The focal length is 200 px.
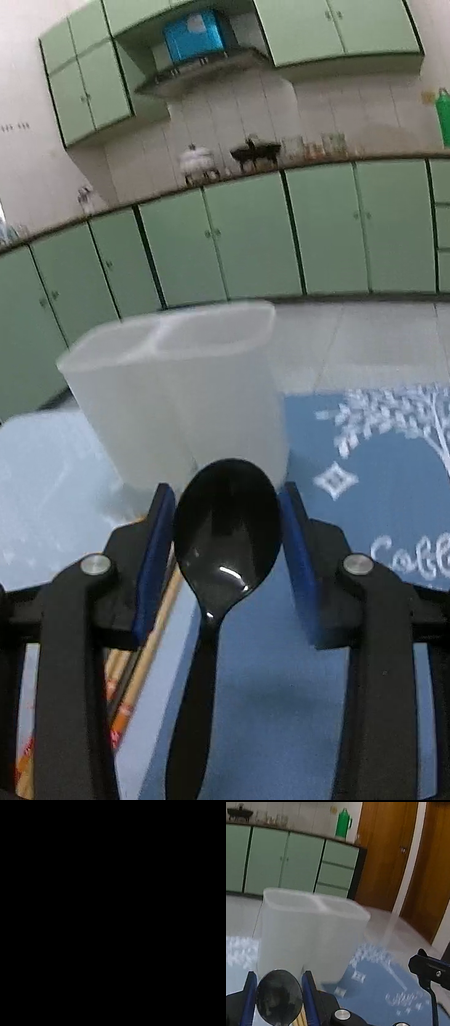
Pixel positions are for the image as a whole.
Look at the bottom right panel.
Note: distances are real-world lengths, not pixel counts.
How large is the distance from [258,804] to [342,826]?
1072 millimetres

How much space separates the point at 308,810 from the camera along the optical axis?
2270mm

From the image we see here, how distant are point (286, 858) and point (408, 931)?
1.713 meters

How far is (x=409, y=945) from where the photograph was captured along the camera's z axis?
204.1 centimetres

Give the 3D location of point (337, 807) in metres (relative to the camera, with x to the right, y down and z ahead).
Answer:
(0.077, -1.348, 2.350)

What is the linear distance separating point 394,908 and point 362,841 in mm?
1133

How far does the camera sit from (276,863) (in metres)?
1.902

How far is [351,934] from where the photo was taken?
11.15 inches

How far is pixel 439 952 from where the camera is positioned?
83.92 inches

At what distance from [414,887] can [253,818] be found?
236.3 centimetres

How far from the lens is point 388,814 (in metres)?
2.548

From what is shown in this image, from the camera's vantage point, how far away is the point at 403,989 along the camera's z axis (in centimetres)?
36.1

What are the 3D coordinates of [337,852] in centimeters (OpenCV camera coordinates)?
(1.7, -62.3, 201.3)

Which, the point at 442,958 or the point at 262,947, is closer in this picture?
the point at 262,947

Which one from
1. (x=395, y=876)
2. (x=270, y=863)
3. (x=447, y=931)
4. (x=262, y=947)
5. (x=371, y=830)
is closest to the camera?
(x=262, y=947)

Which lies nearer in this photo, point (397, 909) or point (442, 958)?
point (442, 958)

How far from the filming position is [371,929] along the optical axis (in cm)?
214.8
